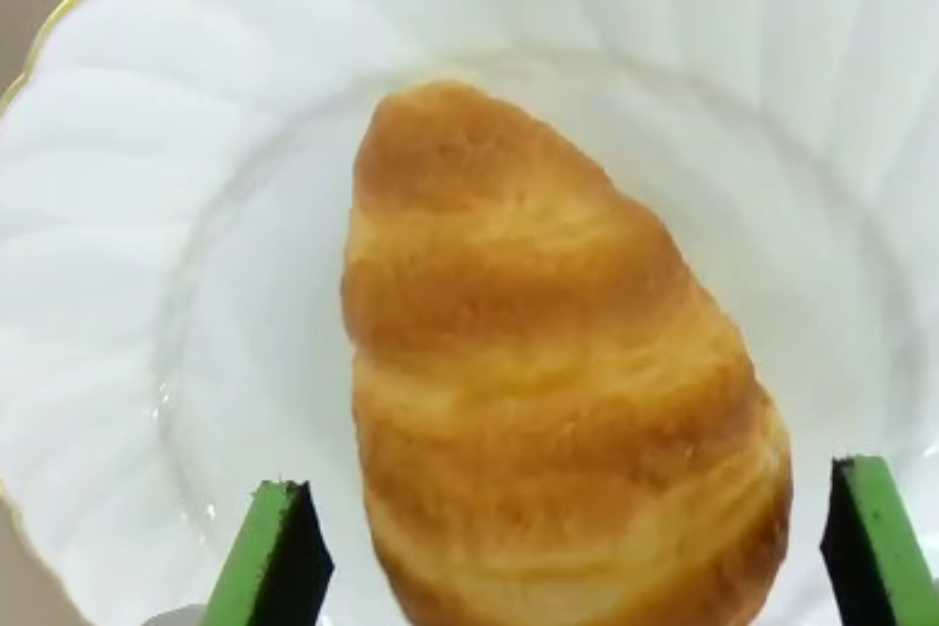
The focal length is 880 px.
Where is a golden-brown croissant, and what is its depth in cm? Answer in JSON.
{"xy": [559, 435], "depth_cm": 11.6}
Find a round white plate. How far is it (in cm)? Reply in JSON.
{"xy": [862, 69], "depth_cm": 12.5}
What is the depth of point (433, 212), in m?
0.12
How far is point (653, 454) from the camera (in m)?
0.12
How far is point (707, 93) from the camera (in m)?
0.13
